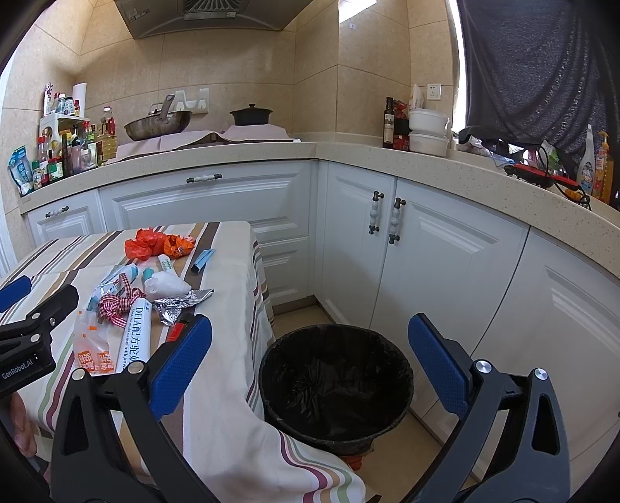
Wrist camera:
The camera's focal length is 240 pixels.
Query: how far away is the spot at x=172, y=363 from the camera in this shot
[centimetres]
Result: Roughly 7.2 centimetres
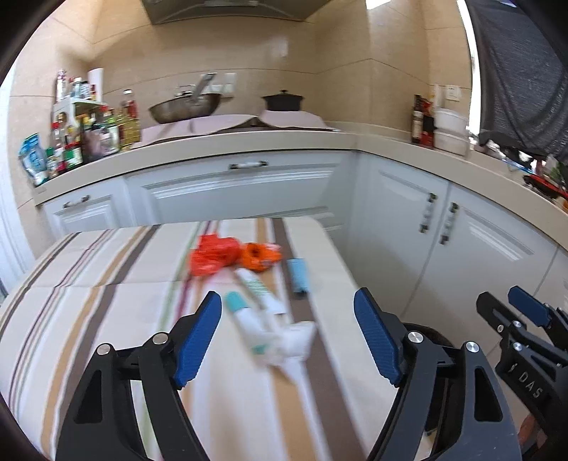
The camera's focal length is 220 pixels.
Query: how far away is the spot at x=125, y=273 from the camera in this shot
[centimetres]
Result: Roughly 29.0 centimetres
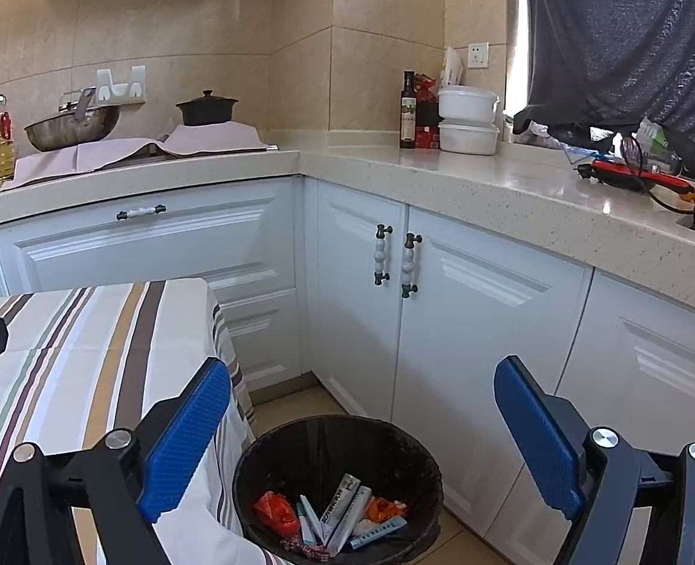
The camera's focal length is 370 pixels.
Query: how far away is the spot at x=528, y=82 from the camera in this shot
[centimetres]
Result: Roughly 94.8 centimetres
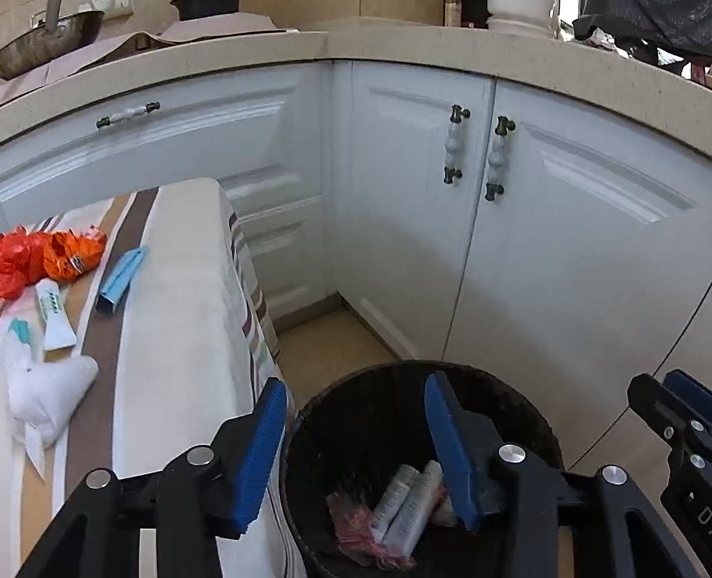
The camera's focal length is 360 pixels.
Query: how far away is the spot at x=194, y=436 from the camera in this shot
[centimetres]
Result: Roughly 13.5 centimetres
